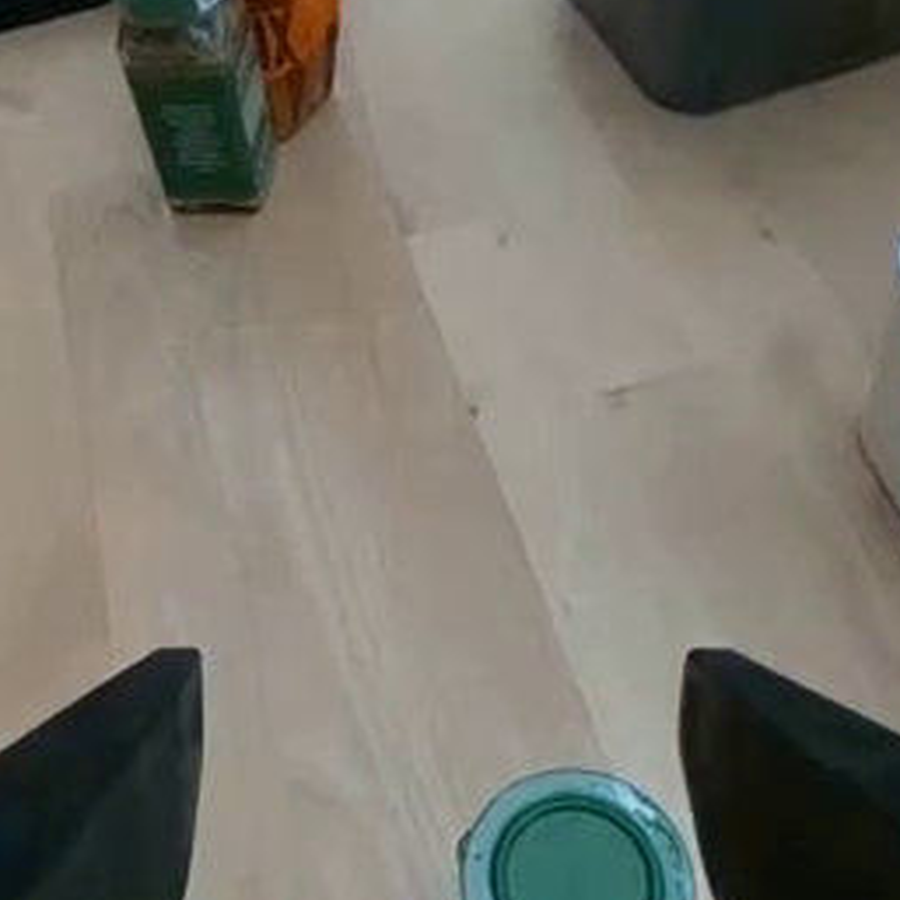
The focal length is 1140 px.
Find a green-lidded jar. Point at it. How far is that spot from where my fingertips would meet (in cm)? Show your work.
Where the fingertips would meet: at (445, 687), depth ≈ 10.9 cm
Green-lidded jar: at (183, 33), depth ≈ 40.5 cm
Forward = object depth - fingertip depth = 40.5 - 10.9 = 29.6 cm
Right of the fingertips ≈ -6.5 cm
Down from the fingertips ≈ -18.3 cm
Distance = √(forward² + right² + down²) = √(29.6² + (-6.5)² + (-18.3)²) = 35.4 cm
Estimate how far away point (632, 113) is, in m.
0.48
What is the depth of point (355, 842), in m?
0.33
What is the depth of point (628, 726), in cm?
34.0
